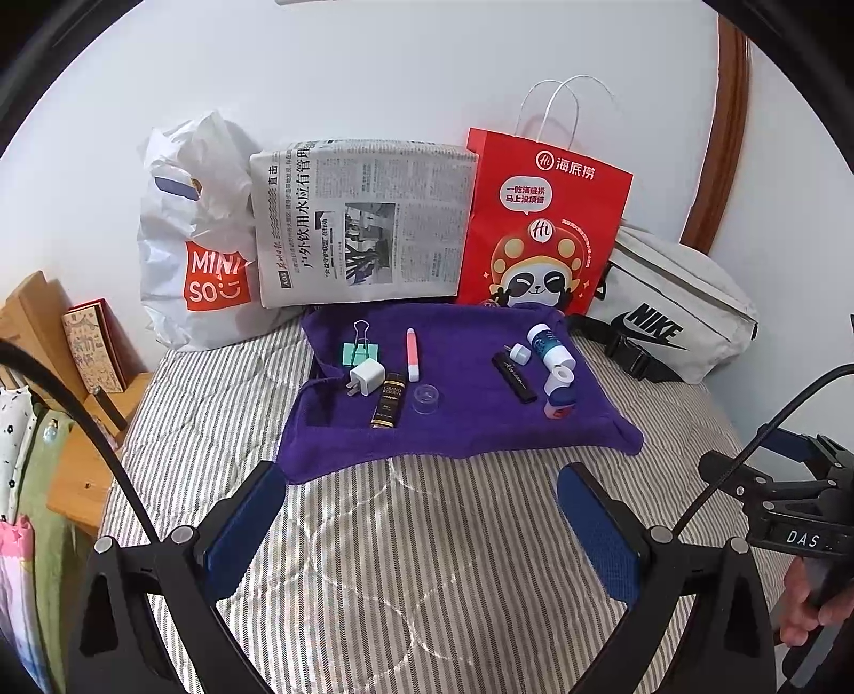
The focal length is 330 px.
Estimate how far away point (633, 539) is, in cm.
6.3
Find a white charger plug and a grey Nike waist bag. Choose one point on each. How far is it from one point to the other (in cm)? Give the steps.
White charger plug: at (366, 377), depth ~ 33.9 cm
Grey Nike waist bag: at (665, 294), depth ~ 39.1 cm
Gap across the image ~ 44.8 cm
Depth gap = 39.1 - 33.9 = 5.2 cm
Straight-line distance = sqrt(gap across the image**2 + depth gap**2) = sqrt(44.8**2 + 5.2**2) = 45.1 cm
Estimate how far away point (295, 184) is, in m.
0.32
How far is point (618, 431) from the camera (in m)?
0.32
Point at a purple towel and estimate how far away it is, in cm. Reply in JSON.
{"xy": [327, 434], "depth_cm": 27.7}
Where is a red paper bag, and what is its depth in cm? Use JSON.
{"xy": [547, 208], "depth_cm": 37.1}
